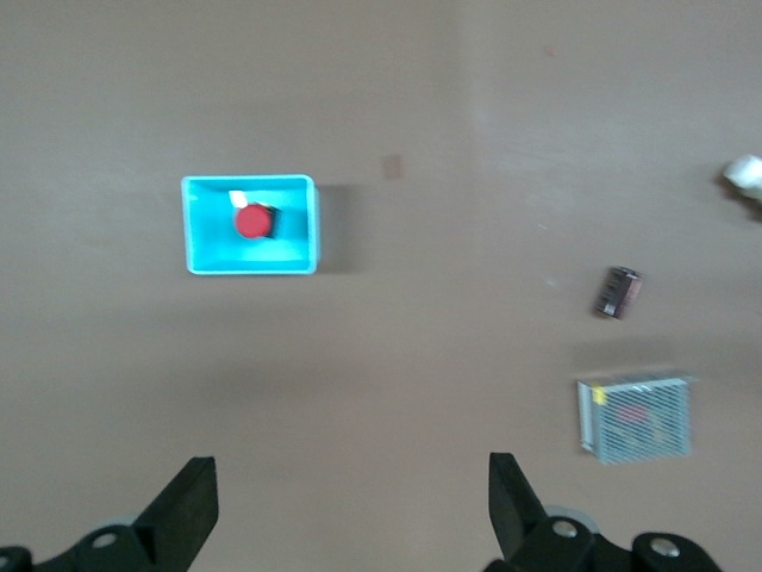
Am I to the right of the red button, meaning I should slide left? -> yep
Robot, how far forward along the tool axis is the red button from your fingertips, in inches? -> Approx. 13.7 inches.
